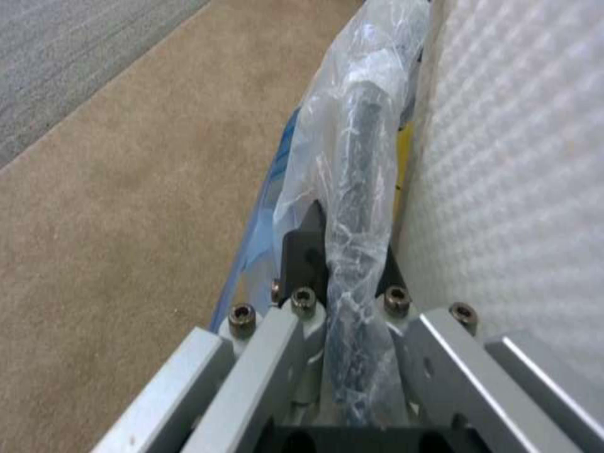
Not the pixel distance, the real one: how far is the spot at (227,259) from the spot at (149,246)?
Approximately 11.9 centimeters
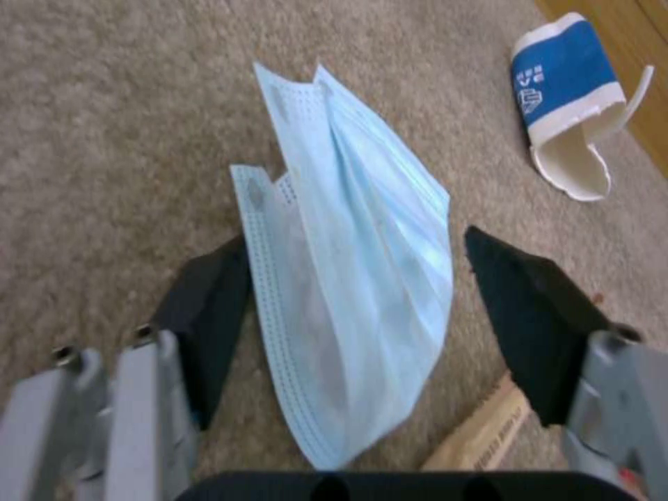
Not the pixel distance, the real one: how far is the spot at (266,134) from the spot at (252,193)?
Approximately 3.5 centimeters
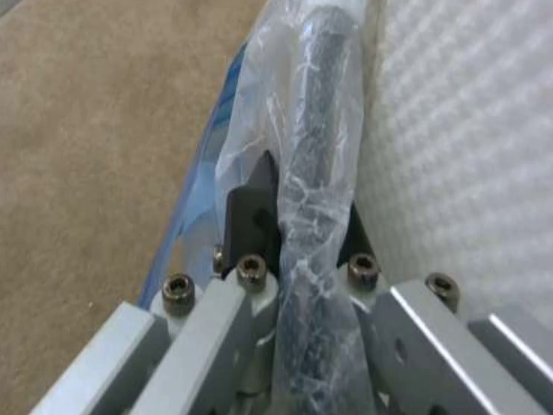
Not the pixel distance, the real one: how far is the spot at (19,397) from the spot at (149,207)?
Approximately 19.6 centimeters
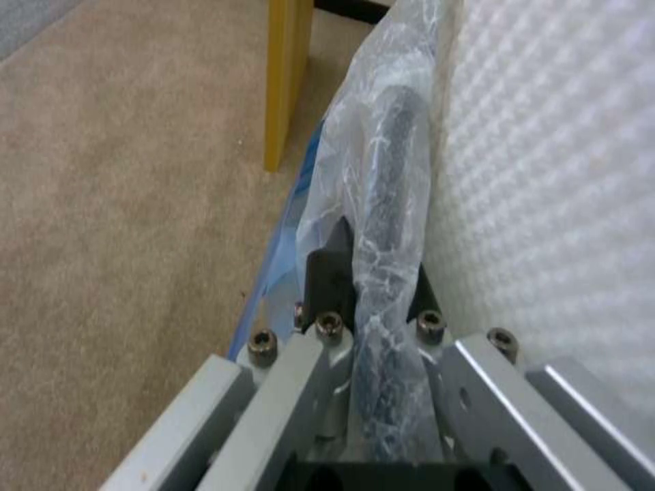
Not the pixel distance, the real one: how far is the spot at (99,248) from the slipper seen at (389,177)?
Approximately 47.2 centimeters
